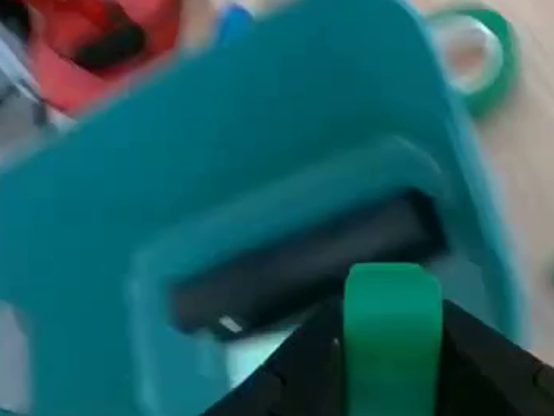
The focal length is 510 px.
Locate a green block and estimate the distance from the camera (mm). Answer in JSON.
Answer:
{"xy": [389, 360], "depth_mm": 86}

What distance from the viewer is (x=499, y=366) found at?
0.226 ft

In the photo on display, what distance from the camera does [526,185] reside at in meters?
0.258

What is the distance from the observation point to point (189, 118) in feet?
0.894

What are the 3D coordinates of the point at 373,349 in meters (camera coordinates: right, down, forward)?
(0.017, 0.024, 0.086)

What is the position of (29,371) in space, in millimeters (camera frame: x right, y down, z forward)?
(-140, 93, 301)

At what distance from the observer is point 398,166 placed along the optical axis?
29.6 cm

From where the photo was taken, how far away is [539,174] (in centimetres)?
25.6

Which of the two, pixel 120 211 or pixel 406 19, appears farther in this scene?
pixel 120 211

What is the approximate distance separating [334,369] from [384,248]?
18.2cm

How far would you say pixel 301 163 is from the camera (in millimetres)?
317

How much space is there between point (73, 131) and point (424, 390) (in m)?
0.233

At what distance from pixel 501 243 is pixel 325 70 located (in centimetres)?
13.6

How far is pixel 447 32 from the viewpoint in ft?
0.927

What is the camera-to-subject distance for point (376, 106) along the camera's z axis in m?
0.275

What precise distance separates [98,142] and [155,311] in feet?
0.435

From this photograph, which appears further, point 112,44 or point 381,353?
point 112,44
